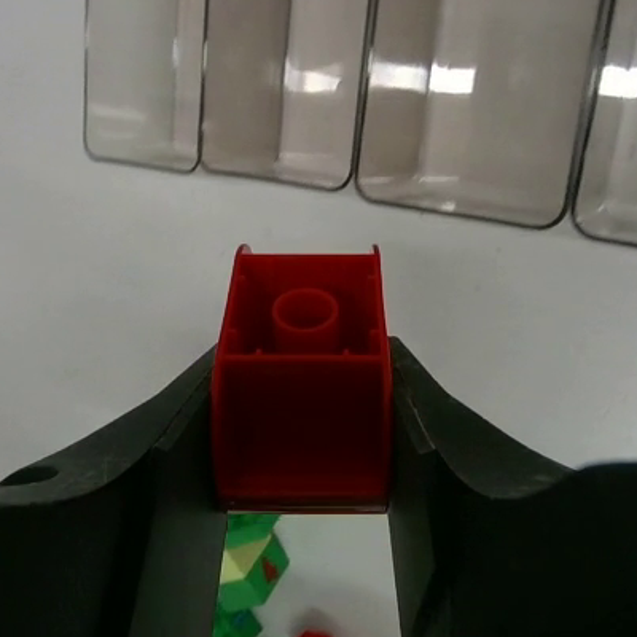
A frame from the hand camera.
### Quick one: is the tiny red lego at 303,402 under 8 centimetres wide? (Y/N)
Y.

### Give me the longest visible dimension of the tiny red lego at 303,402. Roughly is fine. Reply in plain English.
Looks like 5 centimetres.

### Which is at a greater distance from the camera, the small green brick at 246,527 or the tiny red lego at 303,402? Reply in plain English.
My answer is the small green brick.

